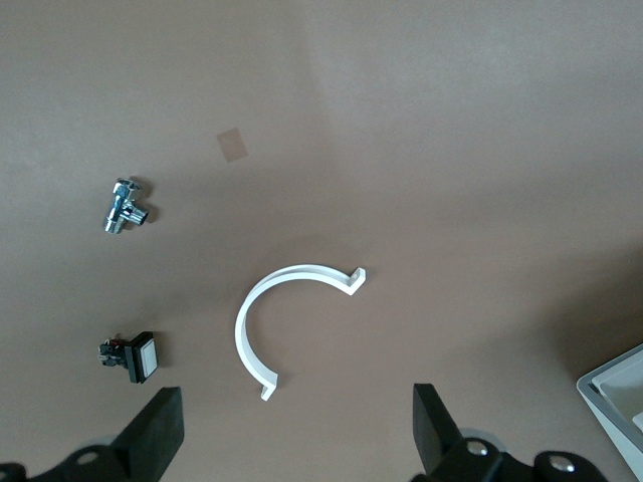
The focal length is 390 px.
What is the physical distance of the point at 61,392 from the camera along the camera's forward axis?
1.579 ft

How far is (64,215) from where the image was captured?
0.413 meters

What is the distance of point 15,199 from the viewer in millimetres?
407

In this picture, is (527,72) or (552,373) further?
(552,373)

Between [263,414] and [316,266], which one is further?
[263,414]

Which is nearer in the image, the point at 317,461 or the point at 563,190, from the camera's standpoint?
the point at 563,190

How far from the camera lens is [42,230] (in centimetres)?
41.8

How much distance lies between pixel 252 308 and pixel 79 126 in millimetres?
259

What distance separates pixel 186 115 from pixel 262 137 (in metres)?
0.077

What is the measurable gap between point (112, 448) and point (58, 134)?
1.257ft

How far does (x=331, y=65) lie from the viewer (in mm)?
371

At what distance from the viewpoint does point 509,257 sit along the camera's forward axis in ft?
1.420

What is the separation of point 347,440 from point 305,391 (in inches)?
3.70

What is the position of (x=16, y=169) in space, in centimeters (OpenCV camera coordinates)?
(-31.7, -7.8, 39.8)

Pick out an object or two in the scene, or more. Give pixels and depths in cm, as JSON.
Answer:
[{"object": "white clip", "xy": [247, 312], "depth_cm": 45.0}]

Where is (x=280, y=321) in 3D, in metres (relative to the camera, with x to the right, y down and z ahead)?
(-0.051, 0.089, 0.454)

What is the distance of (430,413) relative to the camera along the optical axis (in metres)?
0.124

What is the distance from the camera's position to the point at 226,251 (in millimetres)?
427
